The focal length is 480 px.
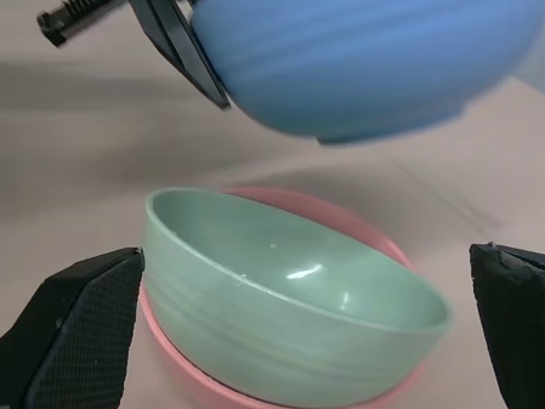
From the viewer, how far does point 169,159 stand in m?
0.343

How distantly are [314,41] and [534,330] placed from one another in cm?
11.3

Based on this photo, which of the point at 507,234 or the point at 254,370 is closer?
the point at 254,370

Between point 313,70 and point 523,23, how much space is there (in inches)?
2.86

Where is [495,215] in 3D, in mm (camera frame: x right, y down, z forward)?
(181, 9, 391)

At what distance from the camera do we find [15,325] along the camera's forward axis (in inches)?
2.59

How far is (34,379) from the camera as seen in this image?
57 mm

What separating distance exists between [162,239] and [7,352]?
10.8 cm

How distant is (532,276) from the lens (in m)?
0.077

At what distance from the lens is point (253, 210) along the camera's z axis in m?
0.246

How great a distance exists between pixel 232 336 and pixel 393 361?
2.18 inches

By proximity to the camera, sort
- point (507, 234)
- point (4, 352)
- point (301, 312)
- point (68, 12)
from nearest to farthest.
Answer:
1. point (4, 352)
2. point (301, 312)
3. point (68, 12)
4. point (507, 234)

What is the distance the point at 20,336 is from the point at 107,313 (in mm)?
18

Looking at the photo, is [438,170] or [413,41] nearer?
[413,41]

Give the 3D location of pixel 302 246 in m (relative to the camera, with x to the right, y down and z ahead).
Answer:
(0.016, 0.023, 0.255)

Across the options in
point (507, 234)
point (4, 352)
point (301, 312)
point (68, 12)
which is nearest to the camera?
point (4, 352)

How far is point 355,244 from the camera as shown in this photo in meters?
0.251

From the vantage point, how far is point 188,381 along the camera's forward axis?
0.179 m

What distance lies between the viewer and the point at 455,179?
0.425 m

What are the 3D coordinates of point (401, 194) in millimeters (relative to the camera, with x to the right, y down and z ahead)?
(102, -8, 382)

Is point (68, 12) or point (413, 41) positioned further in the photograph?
point (68, 12)

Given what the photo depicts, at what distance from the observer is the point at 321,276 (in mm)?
251
